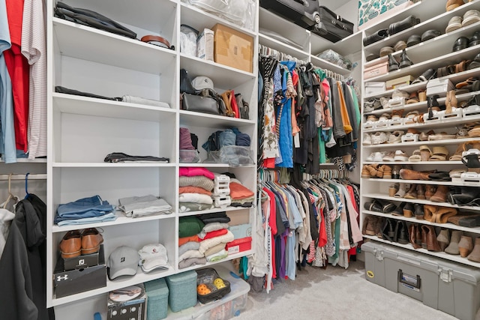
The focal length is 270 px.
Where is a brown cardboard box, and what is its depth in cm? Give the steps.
Location: (232, 48)
Endpoints: (213, 27), (252, 71)
Apparent size = sqrt((252 - 213)**2 + (71 - 27)**2) = 59 px
Actual size ~ 42.0 cm
Distance = focal length * actual size / apparent size = 270 * 42.0 / 59 = 192.2 cm
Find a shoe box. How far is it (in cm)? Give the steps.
Location: (79, 276)
Endpoints: (54, 285), (106, 268)
Apparent size = sqrt((106 - 54)**2 + (285 - 268)**2) = 55 px
Actual size ~ 29.3 cm
Distance = focal length * actual size / apparent size = 270 * 29.3 / 55 = 143.8 cm
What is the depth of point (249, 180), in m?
2.052
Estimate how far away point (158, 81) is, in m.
1.965
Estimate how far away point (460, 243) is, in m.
1.970
